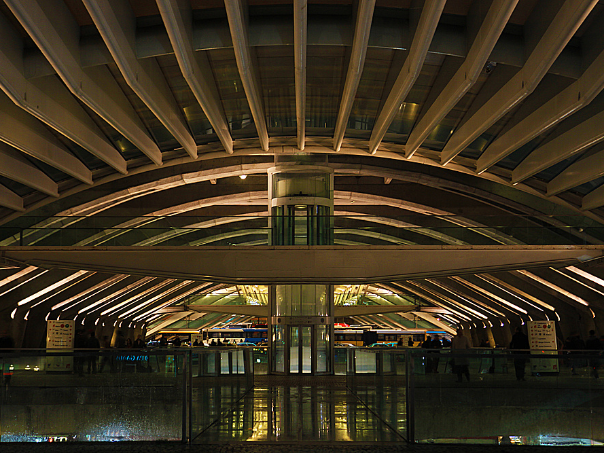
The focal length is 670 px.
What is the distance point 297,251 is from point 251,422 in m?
11.9

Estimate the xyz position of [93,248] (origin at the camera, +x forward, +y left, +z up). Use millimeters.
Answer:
(20721, 6531, -702)

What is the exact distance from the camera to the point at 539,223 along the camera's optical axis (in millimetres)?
20996

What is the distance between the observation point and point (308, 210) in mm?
23933

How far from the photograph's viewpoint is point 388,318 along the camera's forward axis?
68.7 metres

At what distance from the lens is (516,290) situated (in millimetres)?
35162

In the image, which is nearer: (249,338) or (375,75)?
(375,75)

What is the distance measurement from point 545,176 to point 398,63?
30.0ft

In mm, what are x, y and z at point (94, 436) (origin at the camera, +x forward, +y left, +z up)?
(7233, 2272, -2294)

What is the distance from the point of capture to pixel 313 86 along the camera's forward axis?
1554 centimetres

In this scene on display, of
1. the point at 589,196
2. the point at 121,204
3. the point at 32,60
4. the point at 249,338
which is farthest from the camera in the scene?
the point at 249,338

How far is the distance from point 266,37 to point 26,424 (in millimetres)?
7667

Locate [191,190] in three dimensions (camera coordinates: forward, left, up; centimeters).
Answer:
(2861, 477, 155)

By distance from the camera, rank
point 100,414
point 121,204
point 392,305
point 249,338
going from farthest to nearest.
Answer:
point 249,338, point 392,305, point 121,204, point 100,414

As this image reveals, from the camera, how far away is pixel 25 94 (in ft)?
38.2

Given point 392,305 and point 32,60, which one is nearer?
point 32,60

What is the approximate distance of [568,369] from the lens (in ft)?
24.0

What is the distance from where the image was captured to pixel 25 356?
24.1 ft

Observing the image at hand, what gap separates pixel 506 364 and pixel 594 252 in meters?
15.1

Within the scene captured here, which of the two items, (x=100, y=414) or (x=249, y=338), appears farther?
(x=249, y=338)

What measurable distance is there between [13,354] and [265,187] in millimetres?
21510

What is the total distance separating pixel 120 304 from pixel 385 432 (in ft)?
125

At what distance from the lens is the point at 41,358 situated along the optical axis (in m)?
7.45
